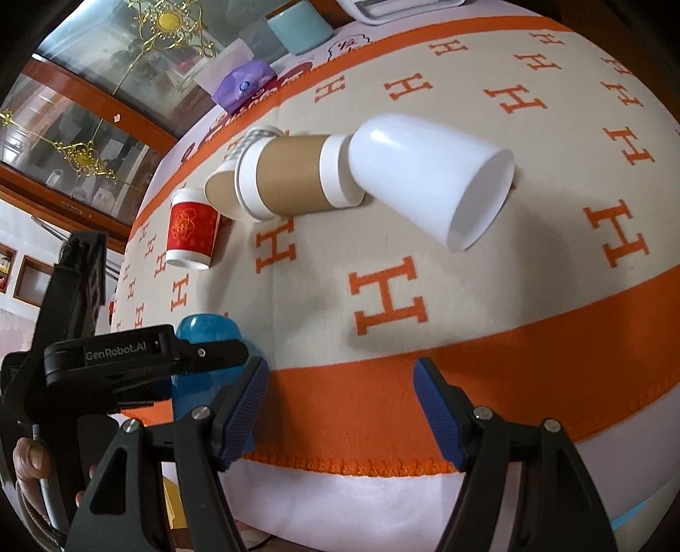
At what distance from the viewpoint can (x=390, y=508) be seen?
0.115 metres

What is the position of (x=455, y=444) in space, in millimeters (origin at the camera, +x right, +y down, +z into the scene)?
(37, 49, 67)

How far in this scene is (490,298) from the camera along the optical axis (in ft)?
0.414

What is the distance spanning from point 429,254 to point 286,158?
11.1cm

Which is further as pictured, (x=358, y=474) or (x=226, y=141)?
(x=226, y=141)

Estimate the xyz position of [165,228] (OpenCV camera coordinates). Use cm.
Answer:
(-31.6, -11.5, 38.1)

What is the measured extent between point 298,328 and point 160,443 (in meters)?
0.127

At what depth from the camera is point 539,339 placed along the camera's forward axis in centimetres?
10.7

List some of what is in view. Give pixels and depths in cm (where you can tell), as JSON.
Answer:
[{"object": "purple tissue pack", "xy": [242, 85], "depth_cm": 36.5}, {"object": "white plastic cup", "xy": [429, 174], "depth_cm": 10.6}, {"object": "teal cup", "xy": [299, 26]}, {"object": "blue cup", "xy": [204, 335]}]

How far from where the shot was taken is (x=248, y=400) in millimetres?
91

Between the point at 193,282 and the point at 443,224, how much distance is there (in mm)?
276

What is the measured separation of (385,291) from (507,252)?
0.079 meters

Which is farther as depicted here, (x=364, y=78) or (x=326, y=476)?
(x=364, y=78)

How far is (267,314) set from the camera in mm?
199

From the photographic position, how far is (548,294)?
0.109 meters

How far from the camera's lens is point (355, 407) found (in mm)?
146

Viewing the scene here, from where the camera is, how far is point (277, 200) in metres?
0.172

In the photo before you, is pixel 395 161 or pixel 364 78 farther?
pixel 364 78
